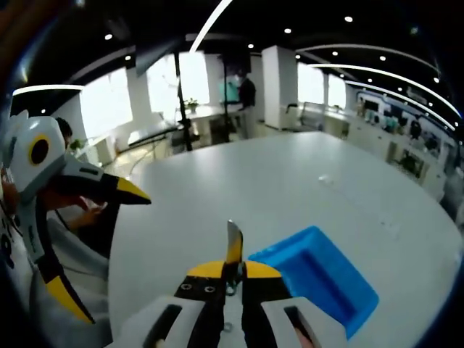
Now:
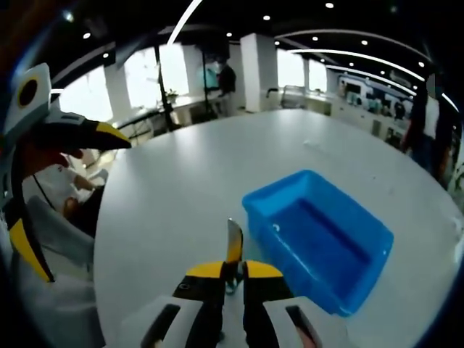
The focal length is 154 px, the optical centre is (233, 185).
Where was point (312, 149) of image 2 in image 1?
[325, 187]
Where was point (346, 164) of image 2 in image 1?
[358, 206]
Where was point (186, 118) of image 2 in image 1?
[205, 129]
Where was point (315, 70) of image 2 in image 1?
[335, 86]
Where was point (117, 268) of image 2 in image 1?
[129, 293]
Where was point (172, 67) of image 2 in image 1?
[193, 76]
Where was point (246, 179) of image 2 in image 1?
[255, 222]
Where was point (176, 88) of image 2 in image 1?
[197, 97]
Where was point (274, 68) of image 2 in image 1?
[294, 82]
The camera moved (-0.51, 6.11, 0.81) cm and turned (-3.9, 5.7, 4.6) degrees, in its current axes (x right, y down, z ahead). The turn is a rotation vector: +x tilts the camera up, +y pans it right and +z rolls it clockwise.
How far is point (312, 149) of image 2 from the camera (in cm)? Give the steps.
In image 1: (325, 187)
Lens distortion: too large to triangulate
Estimated depth ≈ 38.9 cm
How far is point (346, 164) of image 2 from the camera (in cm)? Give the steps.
In image 1: (358, 206)
Lens distortion: too large to triangulate
Estimated depth ≈ 32.0 cm
